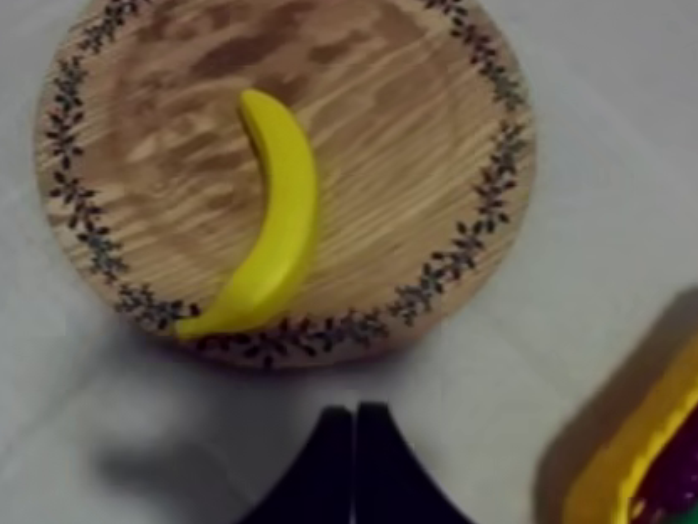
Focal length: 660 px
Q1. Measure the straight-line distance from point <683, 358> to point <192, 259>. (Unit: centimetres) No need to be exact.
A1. ~27 centimetres

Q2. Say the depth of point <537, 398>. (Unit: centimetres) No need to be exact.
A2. ~36 centimetres

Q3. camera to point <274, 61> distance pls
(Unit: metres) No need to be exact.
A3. ~0.39 metres

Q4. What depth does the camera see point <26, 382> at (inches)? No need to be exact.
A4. ~13 inches

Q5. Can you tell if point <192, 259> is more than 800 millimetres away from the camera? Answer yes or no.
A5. No

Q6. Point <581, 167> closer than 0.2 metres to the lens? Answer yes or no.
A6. No

